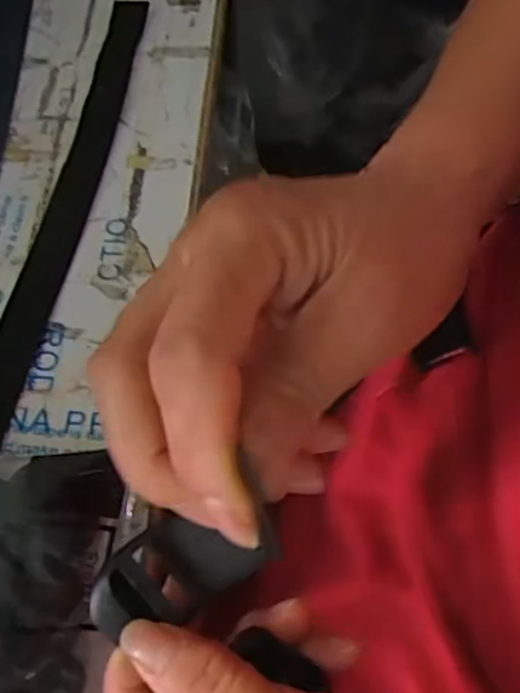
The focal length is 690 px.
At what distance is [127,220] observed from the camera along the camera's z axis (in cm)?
39.3

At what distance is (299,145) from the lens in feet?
2.795

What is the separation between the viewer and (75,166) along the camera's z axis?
1.346 ft

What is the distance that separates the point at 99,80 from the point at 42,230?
0.381 ft

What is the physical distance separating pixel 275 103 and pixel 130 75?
1.296 ft

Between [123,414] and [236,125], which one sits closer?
[123,414]

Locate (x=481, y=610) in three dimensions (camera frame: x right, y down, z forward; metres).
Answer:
(0.086, 0.102, 0.268)

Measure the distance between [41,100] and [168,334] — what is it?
33.7 cm

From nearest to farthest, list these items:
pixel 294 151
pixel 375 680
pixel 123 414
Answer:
pixel 123 414 < pixel 375 680 < pixel 294 151

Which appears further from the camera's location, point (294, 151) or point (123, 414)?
point (294, 151)

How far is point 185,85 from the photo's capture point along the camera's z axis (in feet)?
1.434

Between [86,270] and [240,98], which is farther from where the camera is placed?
[240,98]

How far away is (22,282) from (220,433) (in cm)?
25.6

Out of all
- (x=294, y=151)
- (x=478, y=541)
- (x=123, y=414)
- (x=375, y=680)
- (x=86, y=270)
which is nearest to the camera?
(x=123, y=414)

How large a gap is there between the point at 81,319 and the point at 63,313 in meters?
0.011

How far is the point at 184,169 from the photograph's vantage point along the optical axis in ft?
1.346

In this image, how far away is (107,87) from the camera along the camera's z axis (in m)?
0.440

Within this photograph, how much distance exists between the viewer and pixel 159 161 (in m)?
0.414

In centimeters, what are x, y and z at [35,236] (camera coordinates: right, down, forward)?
(-12.6, -6.2, 38.8)

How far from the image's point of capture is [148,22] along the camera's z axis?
1.533 feet

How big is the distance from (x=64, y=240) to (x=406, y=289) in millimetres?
253

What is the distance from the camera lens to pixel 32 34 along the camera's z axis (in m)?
0.462

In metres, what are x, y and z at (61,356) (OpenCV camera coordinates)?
(-0.103, 0.005, 0.354)
